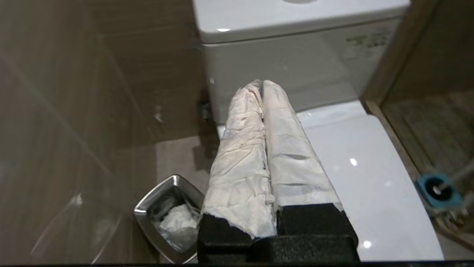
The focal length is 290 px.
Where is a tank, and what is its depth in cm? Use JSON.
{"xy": [311, 46], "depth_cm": 60.3}
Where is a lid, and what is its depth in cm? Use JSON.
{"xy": [241, 12], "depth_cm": 56.2}
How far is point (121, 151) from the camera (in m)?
0.814
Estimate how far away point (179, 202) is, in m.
0.921
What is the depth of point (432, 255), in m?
0.561
